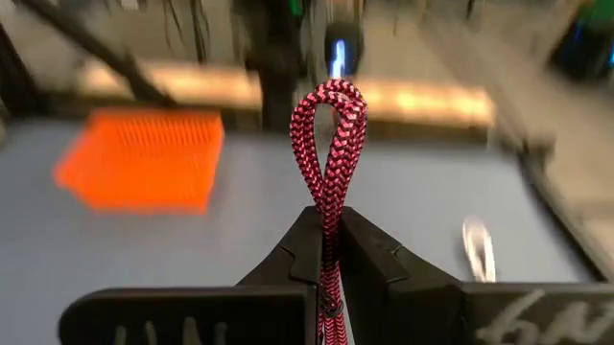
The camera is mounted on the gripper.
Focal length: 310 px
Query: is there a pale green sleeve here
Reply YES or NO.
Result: NO.
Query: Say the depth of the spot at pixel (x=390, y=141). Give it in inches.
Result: 18.4 inches.
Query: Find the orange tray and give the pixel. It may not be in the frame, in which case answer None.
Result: (x=144, y=157)
